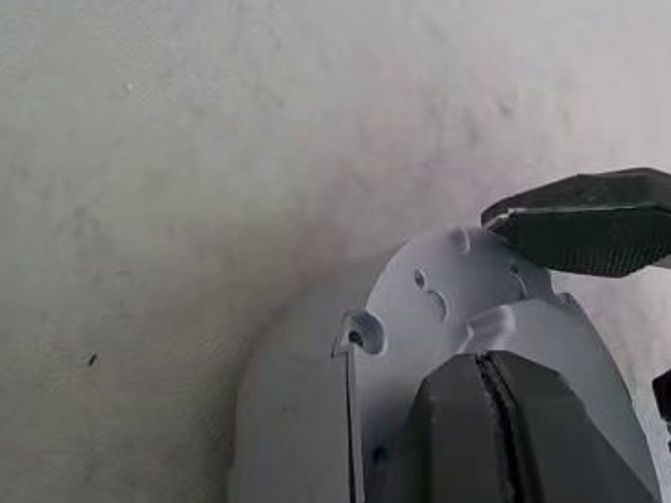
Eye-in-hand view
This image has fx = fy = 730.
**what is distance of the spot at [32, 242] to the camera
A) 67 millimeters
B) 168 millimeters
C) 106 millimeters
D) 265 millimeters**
C

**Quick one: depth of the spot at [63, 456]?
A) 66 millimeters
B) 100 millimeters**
B

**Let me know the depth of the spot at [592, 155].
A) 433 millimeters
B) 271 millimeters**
B

